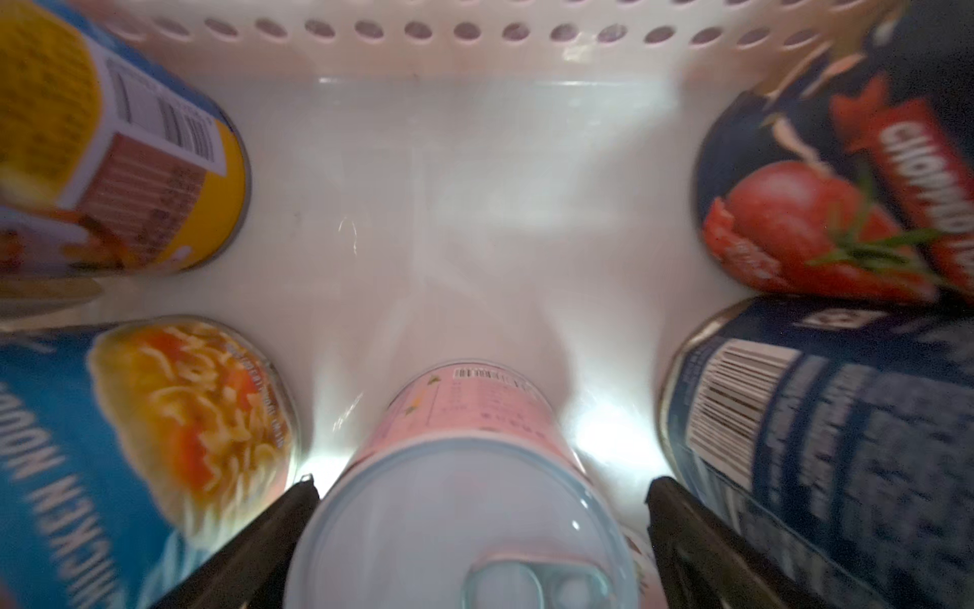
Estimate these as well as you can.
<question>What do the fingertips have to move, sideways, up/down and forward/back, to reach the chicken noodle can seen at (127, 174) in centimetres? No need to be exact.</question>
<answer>9 cm to the left / 8 cm up / 2 cm forward.</answer>
